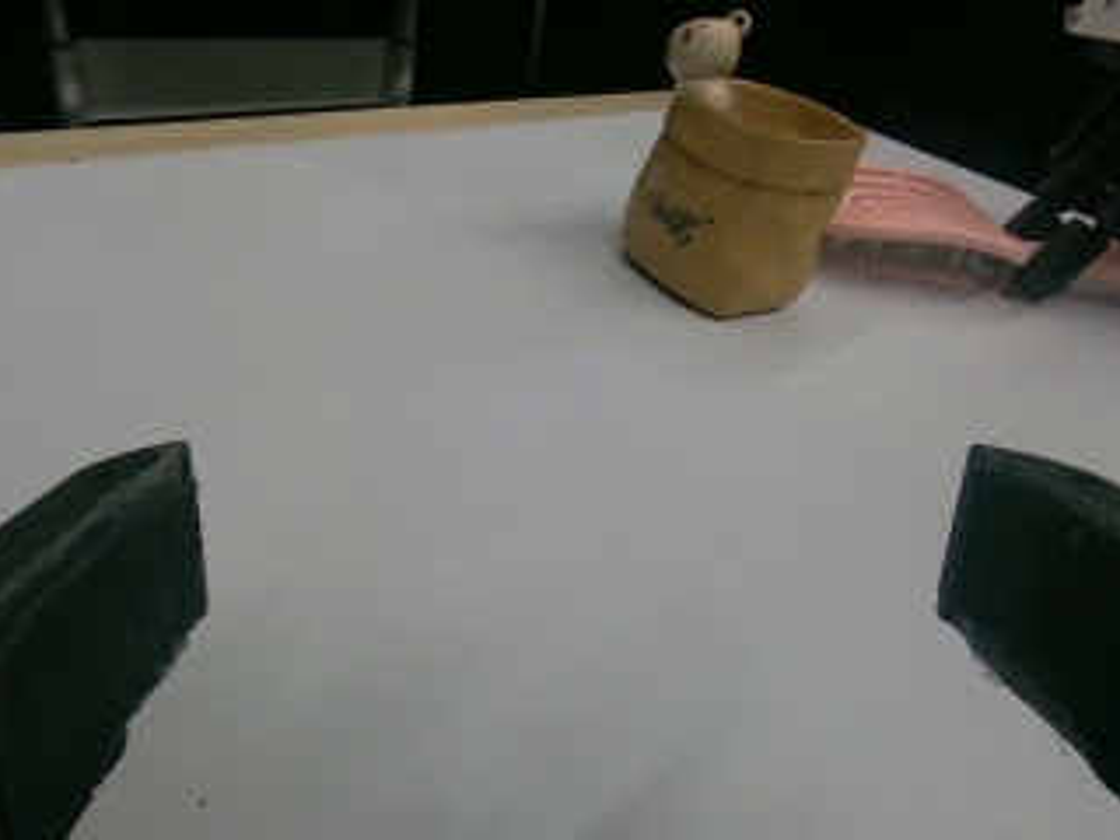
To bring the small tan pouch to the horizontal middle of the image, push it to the left.
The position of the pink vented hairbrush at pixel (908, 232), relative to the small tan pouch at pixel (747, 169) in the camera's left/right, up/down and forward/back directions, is 10.1 centimetres to the right, 0.4 centimetres down and 7.6 centimetres forward.
